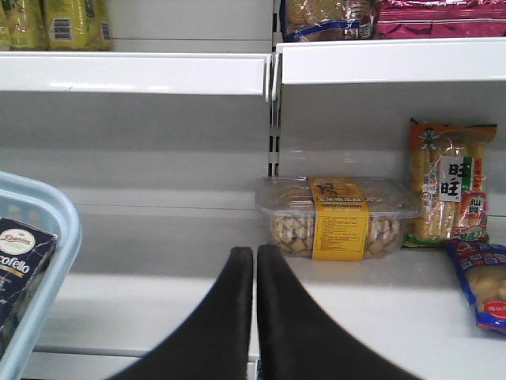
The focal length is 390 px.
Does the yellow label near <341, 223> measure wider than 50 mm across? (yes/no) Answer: Yes.
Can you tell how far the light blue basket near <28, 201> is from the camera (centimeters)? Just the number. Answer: 32.9
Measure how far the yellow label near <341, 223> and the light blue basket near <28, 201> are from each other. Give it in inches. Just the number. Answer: 15.0
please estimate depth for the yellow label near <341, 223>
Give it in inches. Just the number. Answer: 21.5
